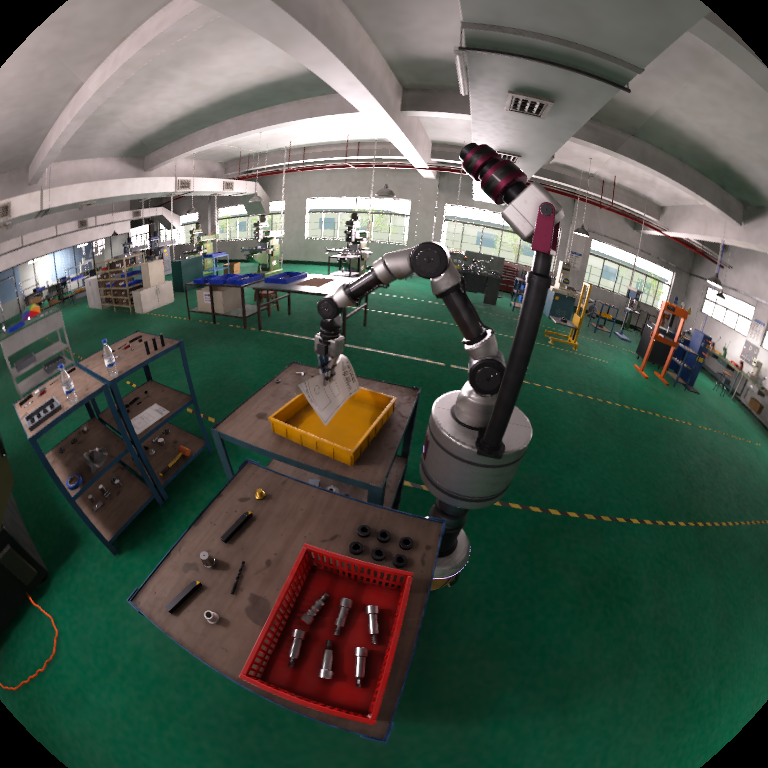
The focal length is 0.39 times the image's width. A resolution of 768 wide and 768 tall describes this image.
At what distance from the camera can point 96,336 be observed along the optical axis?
13.364 feet

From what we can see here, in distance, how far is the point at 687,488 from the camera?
1.918m

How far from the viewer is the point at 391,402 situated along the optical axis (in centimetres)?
113.6

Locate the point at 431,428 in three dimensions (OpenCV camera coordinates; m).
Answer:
(0.147, 0.138, 0.916)

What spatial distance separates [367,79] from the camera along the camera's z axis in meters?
2.341

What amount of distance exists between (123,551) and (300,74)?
247.54 inches

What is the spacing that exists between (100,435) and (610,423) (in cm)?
497.8

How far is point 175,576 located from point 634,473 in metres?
3.517

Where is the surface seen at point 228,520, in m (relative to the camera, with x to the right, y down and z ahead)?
(-0.426, 0.374, 0.687)

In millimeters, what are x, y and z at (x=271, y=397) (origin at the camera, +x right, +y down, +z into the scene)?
(-476, 57, 1208)

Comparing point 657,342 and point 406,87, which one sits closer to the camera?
point 406,87

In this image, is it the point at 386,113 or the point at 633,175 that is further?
the point at 633,175

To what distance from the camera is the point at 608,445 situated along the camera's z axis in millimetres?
2591

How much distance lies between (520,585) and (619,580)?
812 mm

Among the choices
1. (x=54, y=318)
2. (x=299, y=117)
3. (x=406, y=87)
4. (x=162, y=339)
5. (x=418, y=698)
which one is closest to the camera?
(x=418, y=698)

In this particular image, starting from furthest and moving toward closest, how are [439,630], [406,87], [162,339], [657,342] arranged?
[657,342] → [406,87] → [162,339] → [439,630]

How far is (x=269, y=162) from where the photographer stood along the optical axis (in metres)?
7.885

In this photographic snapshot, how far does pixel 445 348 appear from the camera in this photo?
4.434 m

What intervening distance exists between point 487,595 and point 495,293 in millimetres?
7382

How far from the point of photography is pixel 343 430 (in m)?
1.063

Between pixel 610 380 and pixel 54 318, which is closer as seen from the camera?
pixel 54 318

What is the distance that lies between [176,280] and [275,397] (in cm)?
838.0

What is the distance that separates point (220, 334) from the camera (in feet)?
14.129
